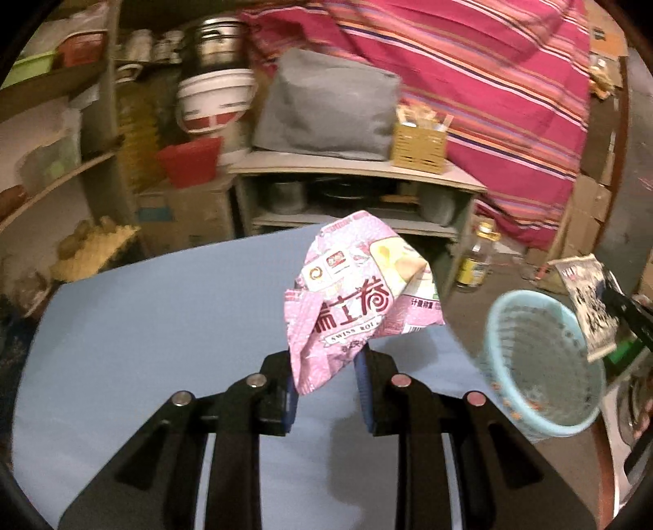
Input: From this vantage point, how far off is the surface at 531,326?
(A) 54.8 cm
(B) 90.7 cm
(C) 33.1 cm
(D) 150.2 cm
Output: (C)
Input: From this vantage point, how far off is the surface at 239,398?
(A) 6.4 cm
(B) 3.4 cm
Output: (A)
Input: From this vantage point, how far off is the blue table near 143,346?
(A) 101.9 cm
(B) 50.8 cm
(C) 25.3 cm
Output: (C)
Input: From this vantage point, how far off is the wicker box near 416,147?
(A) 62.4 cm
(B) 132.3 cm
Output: (A)
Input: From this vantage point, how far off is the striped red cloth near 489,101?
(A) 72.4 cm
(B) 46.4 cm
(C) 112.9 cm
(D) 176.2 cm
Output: (A)
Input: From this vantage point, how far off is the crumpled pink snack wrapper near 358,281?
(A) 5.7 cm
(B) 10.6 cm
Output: (B)
